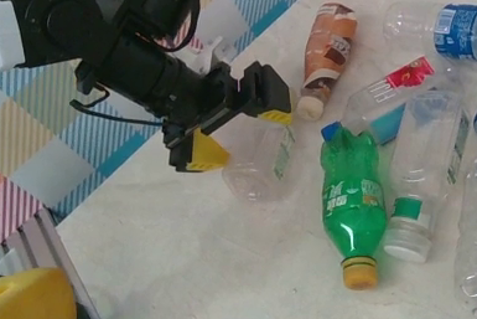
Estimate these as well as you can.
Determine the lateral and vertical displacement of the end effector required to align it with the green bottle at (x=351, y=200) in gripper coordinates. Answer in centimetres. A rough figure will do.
4 centimetres right; 21 centimetres down.
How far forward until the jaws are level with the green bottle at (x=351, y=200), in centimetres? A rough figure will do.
30 centimetres.
